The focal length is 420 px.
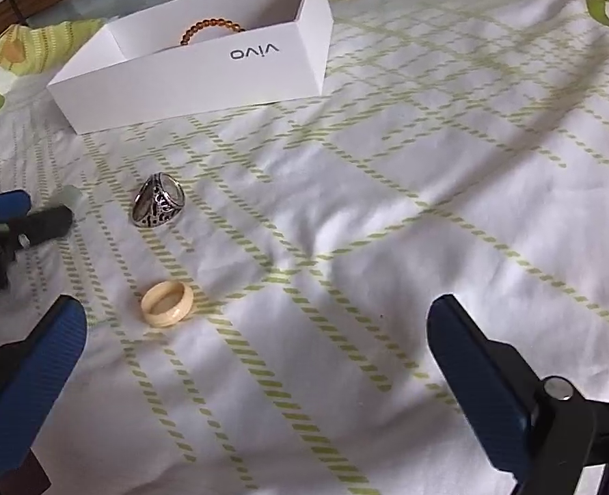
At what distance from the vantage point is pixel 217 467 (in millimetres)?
120

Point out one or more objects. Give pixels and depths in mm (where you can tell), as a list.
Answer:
- white box [193,72]: 214 mm
- silver ring [158,202]
- cream ring [167,302]

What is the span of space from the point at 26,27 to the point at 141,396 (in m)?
0.48

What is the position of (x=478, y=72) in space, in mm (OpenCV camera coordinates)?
(95, -89, 196)

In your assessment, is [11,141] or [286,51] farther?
[11,141]

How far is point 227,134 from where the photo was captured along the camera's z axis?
22.0 centimetres

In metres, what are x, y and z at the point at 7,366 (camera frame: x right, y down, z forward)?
(-0.061, 0.028, 0.070)

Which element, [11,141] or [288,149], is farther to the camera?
[11,141]

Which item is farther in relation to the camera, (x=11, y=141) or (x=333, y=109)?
(x=11, y=141)

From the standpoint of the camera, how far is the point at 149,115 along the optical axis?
0.807 ft

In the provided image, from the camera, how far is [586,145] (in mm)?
144

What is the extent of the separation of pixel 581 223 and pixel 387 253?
75 mm

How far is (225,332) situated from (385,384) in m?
0.06

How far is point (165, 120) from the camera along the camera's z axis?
244 millimetres

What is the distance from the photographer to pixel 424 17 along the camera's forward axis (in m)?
0.24

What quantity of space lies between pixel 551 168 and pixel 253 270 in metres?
0.12

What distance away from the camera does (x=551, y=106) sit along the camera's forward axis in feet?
0.55

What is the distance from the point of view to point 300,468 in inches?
4.50
